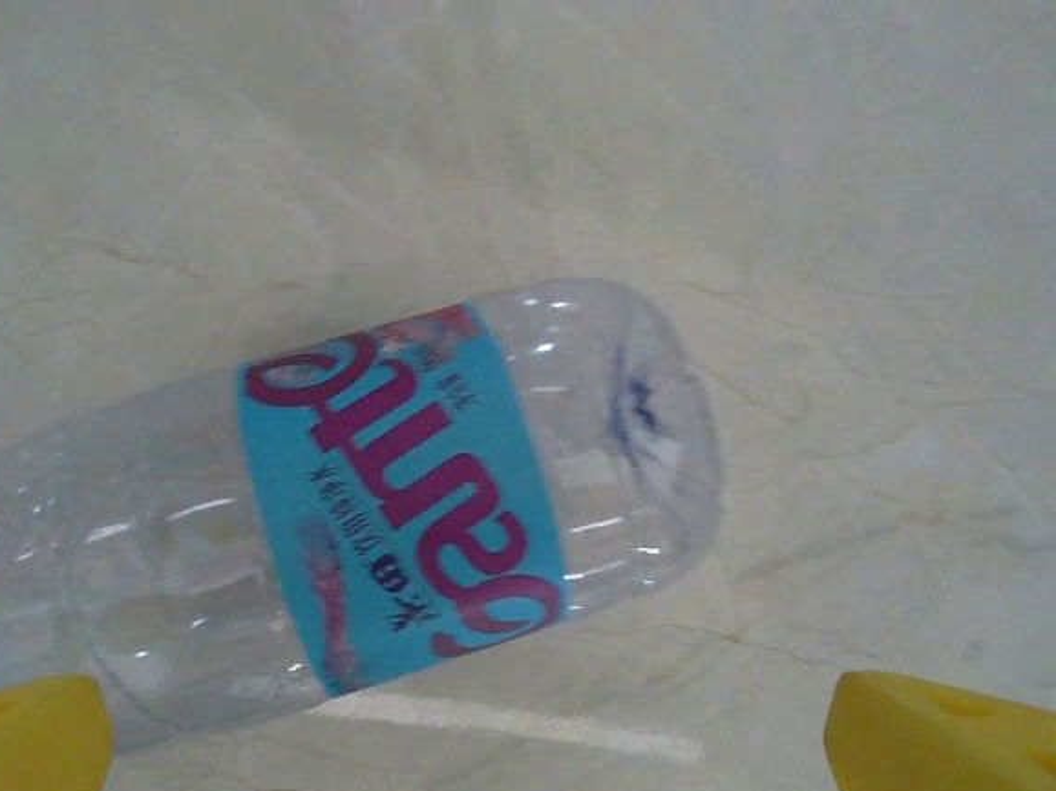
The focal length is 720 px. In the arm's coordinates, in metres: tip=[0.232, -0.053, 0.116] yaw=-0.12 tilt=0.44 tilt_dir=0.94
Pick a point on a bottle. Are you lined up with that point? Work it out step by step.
Bottle: pixel (221, 547)
Where the gripper would land: (423, 633)
Gap right in the image ≈ -0.033 m
Gap up in the image ≈ 0.016 m
Image right, in the arm's axes = (cos(yaw), sin(yaw)) = (cos(-0.12), sin(-0.12)) = (0.993, -0.120)
Image up, in the arm's axes = (-sin(yaw), cos(yaw)) = (0.120, 0.993)
Move = gap right × image right + gap up × image up = -0.033 × (0.993, -0.120) + 0.016 × (0.120, 0.993) = (-0.031, 0.020) m
Goal = tip + move = (0.232, -0.053) + (-0.031, 0.020) = (0.201, -0.033) m
Length of the move = √((-0.031)² + 0.020²) = 0.037 m
Lined up (within 0.02 m)? 0.037 ≥ 0.02, so no
